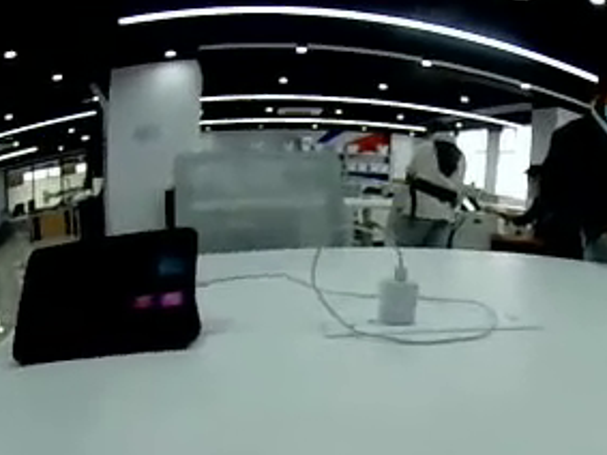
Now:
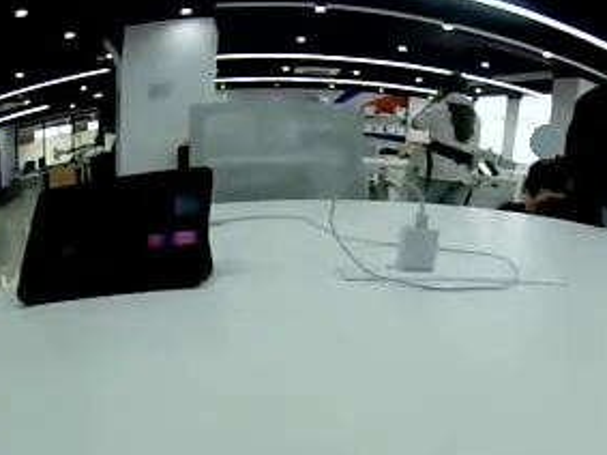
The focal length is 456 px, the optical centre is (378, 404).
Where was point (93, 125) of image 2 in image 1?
[81, 168]
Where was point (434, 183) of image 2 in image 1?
[418, 222]
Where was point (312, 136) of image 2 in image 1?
[295, 181]
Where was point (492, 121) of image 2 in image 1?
[474, 155]
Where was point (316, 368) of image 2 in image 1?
[300, 431]
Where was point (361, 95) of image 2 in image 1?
[344, 134]
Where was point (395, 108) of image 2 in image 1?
[378, 146]
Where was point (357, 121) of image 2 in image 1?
[338, 164]
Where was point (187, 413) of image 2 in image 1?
out of view
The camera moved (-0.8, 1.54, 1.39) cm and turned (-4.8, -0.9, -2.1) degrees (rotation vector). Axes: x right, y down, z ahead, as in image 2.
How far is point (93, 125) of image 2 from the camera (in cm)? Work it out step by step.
Match in image 1: (81, 168)
Lens distortion: too large to triangulate
Depth ~ 395.1 cm
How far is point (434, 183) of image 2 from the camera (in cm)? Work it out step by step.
Match in image 1: (418, 222)
Lens distortion: too large to triangulate
Depth ~ 257.9 cm
